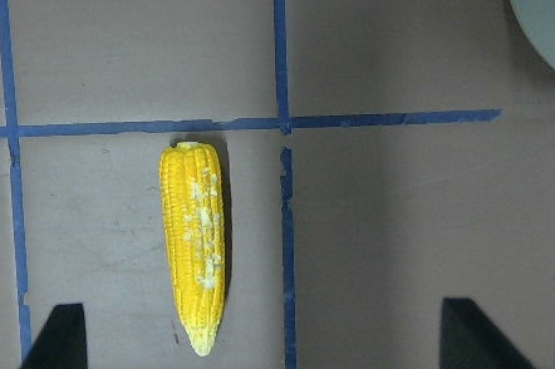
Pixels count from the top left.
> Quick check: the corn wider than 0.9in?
yes
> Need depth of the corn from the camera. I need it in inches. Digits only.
18.6
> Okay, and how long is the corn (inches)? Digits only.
7.3
